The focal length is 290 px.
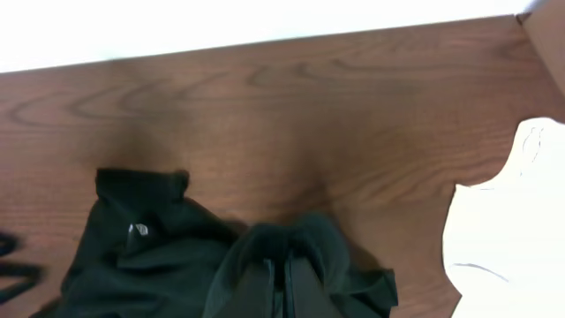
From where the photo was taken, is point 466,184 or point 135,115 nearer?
point 466,184

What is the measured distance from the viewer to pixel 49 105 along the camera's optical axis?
53.1 cm

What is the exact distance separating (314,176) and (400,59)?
293 millimetres

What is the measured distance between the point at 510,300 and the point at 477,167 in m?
0.193

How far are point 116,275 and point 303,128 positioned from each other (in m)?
0.344

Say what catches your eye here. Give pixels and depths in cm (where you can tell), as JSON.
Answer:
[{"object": "white garment", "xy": [503, 220], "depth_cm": 42.0}, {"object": "shirt", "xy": [303, 238]}]

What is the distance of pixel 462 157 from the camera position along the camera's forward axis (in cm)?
46.7

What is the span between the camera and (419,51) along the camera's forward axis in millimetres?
554

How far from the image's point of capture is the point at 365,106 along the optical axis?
510mm

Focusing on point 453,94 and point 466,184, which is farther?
point 453,94

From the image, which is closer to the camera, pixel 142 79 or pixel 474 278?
pixel 474 278

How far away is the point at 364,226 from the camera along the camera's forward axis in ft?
1.408

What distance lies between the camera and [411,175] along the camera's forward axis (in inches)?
18.03

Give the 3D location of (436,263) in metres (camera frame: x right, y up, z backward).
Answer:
(0.224, -0.152, -0.406)

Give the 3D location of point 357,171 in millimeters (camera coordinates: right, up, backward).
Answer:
(126, -23, -463)

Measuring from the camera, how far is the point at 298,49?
1.854 feet

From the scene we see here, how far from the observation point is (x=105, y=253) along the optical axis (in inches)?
14.68

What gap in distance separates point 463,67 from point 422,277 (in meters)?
0.395
